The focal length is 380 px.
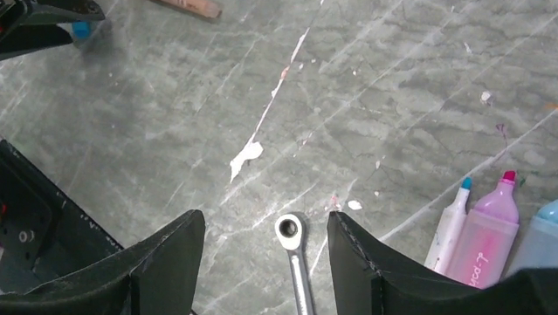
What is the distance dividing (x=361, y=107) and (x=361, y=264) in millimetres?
159

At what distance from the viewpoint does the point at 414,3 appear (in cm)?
22.4

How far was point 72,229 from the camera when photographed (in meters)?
0.34

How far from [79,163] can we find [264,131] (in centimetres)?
18.6

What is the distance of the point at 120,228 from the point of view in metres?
0.31

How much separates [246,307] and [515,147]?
0.19 metres

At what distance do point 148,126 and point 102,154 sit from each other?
0.183 feet

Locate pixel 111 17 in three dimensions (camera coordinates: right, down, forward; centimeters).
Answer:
(-14.4, -12.0, 32.9)

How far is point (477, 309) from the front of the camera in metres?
0.04

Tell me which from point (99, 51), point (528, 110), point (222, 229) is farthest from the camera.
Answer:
point (99, 51)

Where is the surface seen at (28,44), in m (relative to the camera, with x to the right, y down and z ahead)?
(-0.202, -0.090, 0.307)

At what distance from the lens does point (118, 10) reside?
1.068 ft

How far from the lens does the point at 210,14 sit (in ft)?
0.92

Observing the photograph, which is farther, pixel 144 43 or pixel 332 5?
pixel 144 43

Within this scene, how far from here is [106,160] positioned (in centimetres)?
32.4

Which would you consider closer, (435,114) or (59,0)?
(435,114)

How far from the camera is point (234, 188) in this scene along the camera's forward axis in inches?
10.60

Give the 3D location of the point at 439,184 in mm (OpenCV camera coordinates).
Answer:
(91, 15, 213)

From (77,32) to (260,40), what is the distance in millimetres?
180

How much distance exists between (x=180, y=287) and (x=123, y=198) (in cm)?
22.4

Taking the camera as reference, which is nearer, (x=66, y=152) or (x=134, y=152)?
(x=134, y=152)

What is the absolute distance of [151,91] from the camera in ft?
1.00

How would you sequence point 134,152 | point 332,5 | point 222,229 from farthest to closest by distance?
point 134,152 > point 222,229 > point 332,5
